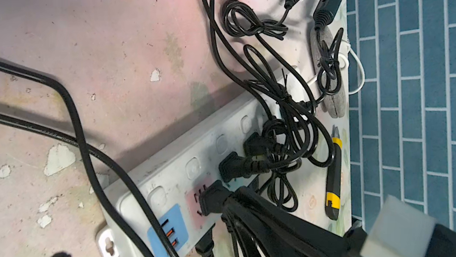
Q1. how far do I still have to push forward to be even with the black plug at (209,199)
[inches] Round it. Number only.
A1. 5

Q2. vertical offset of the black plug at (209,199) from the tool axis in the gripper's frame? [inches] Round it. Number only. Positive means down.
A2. 4

